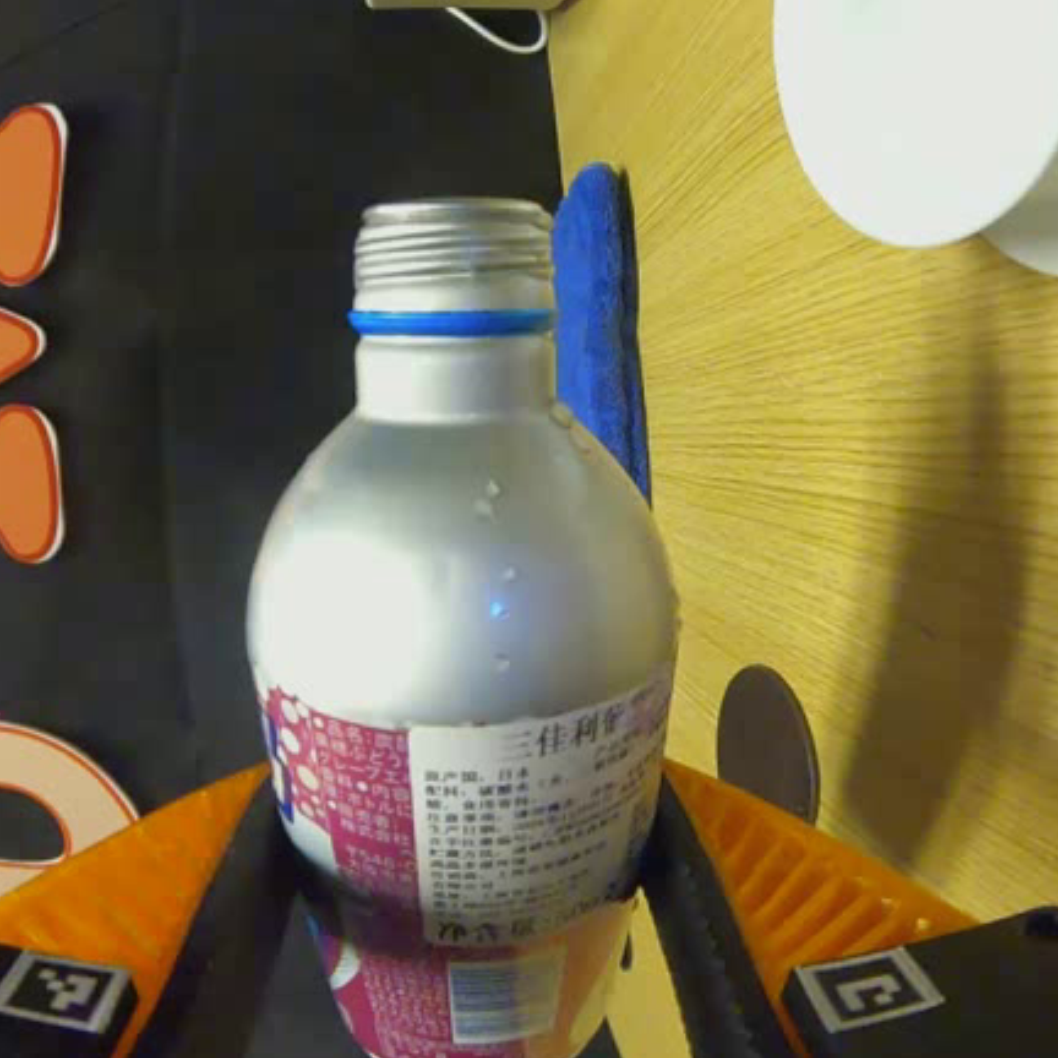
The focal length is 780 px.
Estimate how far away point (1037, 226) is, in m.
0.122
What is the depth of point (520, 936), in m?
0.096
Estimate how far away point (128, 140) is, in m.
0.502
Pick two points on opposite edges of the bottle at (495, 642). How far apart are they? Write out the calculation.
Actual size ≈ 5.5 cm
Opposite edges: (248, 642), (672, 642)
Size in pixels = 672 − 248 = 424 px
